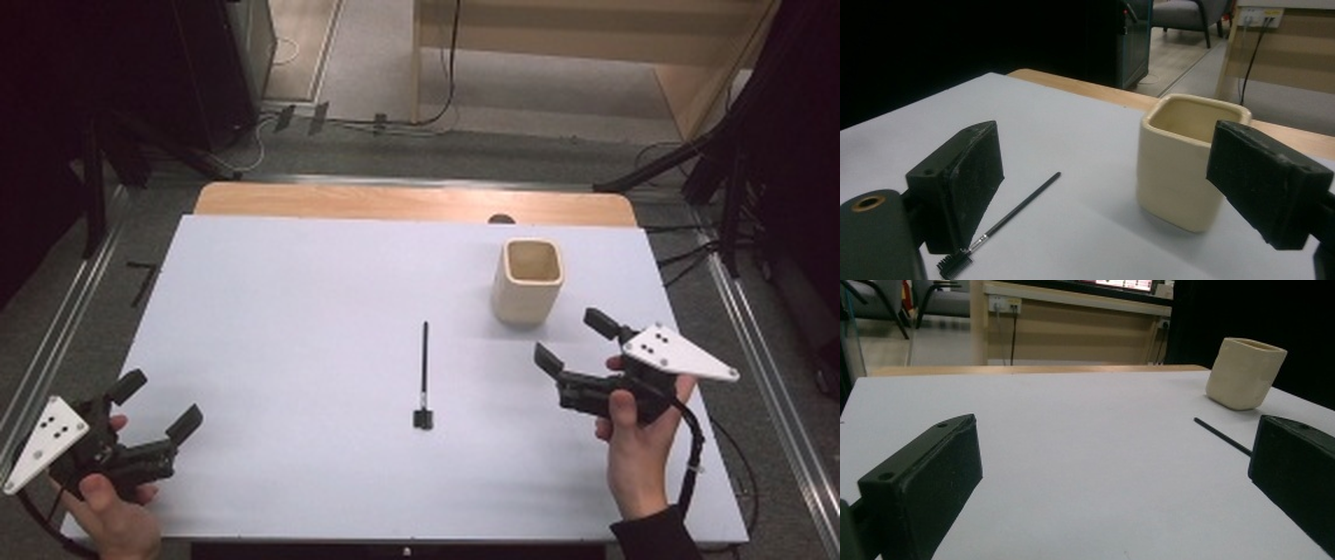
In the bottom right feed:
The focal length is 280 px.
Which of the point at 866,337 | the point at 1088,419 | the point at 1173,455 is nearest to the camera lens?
the point at 1173,455

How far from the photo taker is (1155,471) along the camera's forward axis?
0.281 meters

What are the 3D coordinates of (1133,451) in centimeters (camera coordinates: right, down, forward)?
(5.2, 3.5, 31.0)

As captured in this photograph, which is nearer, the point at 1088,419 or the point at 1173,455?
the point at 1173,455

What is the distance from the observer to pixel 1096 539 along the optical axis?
0.644 feet

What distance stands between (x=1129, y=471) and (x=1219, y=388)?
0.297 metres

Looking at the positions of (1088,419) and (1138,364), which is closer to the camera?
(1088,419)

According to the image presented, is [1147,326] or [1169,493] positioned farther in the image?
[1147,326]

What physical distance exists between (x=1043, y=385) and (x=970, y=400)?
4.74 inches

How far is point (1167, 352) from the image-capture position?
1.680 metres

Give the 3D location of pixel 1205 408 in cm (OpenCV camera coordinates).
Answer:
(19.8, -2.0, 45.9)

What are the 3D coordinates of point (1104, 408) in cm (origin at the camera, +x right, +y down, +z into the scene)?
(2.5, -1.7, 39.6)

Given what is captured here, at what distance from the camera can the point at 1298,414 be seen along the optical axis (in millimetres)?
507

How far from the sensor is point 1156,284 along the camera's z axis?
6.844 feet

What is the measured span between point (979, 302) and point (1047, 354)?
47.1 centimetres

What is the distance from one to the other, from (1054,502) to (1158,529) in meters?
0.085

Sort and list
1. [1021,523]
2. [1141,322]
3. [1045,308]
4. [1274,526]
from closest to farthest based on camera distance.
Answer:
[1021,523] < [1274,526] < [1045,308] < [1141,322]

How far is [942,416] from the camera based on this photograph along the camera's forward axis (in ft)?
0.998

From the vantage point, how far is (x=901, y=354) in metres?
2.354

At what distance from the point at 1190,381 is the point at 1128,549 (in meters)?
0.465

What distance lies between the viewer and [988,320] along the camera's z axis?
1491 mm

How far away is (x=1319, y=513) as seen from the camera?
7.1cm

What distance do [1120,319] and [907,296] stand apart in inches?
116.87
